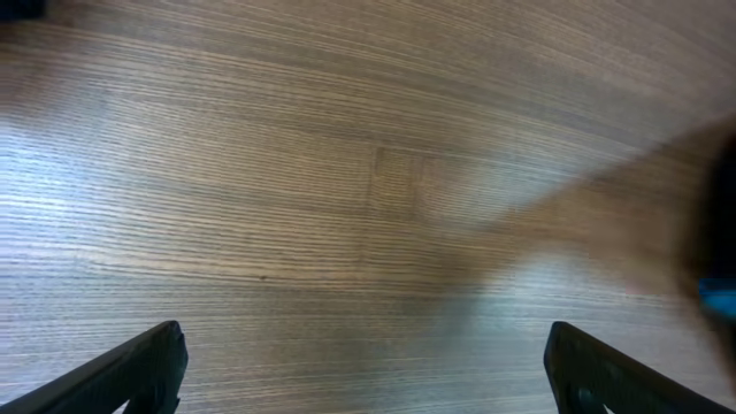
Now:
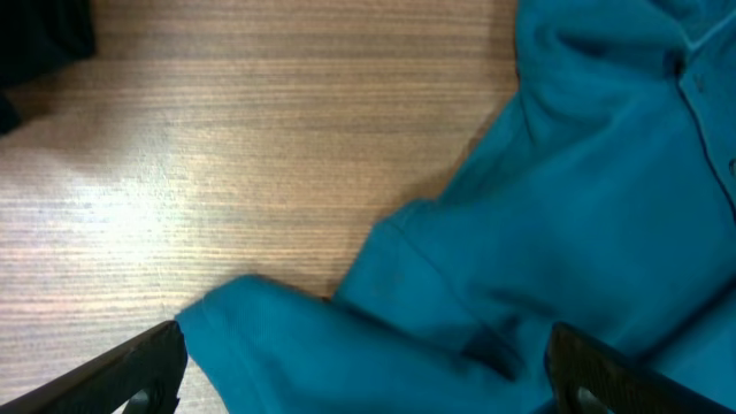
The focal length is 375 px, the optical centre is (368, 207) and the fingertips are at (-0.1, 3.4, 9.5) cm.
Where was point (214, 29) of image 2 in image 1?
[164, 16]
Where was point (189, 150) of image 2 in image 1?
[125, 118]
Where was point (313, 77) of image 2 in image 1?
[249, 74]
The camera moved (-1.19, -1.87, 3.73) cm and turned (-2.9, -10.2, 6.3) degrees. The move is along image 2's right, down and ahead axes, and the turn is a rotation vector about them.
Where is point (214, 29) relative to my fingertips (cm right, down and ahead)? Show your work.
Same point in image 1: (164, 16)
Lens distortion: small
Corrected for the turn = (164, 16) rotated by (2.9, 10.2, -6.3) degrees = (221, 27)
Shift in x = 221 - 214 = 7 px, too small to triangulate
Depth by eye: about 19.6 cm
Right of the camera: about -8.2 cm
Down from the camera: about -9.5 cm
From the fingertips = (right, down, depth) - fingertips = (-8.2, -9.5, 19.6) - (-0.1, 3.4, 9.5) = (-8.1, -12.9, 10.1) cm
Between the fingers? no
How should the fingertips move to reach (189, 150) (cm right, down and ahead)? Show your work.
Same point in image 1: (125, 118)
Lens distortion: small
Corrected for the turn = (125, 118) rotated by (2.9, 10.2, -6.3) degrees = (200, 129)
Shift in y = 129 - 150 = -21 px
Pixels from centre = 129 - 207 = -78 px
Depth = (focal length * move down - pixels from centre * move ahead) / shift = (375 * (-1.87) - (-78) * 3.73) / (-21) = (-701.25 - (-290.94)) / (-21) = -410.31 / (-21) = 19.5 cm
Right of the camera = (x - centre x) * depth / focal length = (189 - 368) * 19.5 / 375 = -9.3 cm
Down from the camera = (y - centre y) * depth / focal length = (150 - 207) * 19.5 / 375 = -3.0 cm
From the fingertips = (right, down, depth) - fingertips = (-9.3, -3.0, 19.5) - (-0.1, 3.4, 9.5) = (-9.2, -6.4, 10.0) cm
Between the fingers? no
